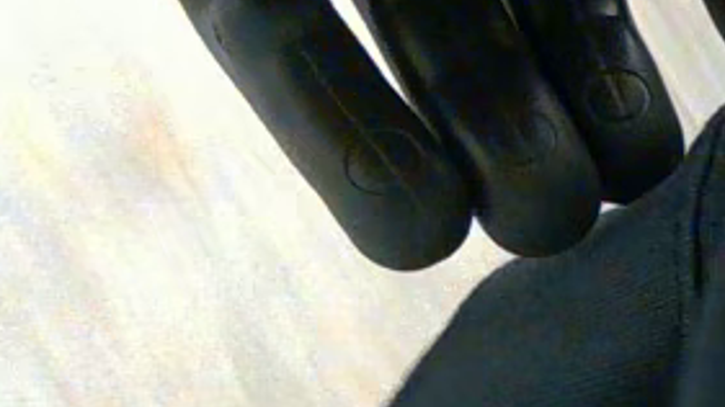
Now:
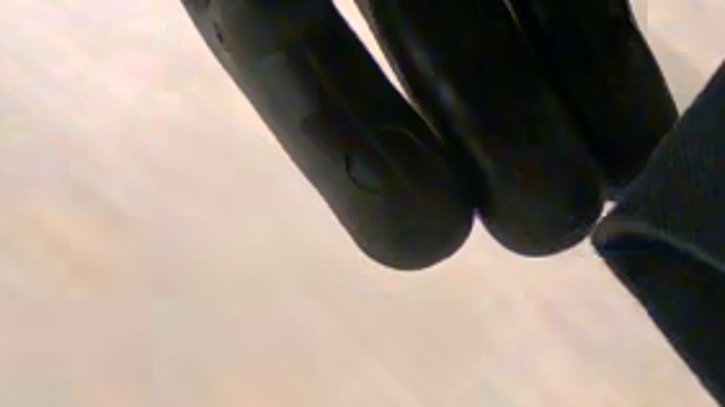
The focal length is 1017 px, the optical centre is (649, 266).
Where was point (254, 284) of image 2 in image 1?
out of view
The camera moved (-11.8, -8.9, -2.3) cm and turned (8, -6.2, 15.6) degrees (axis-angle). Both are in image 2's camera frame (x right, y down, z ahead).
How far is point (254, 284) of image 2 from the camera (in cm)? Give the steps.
Same point in image 1: out of view, so can't triangulate
Depth by eye ~ 54.3 cm
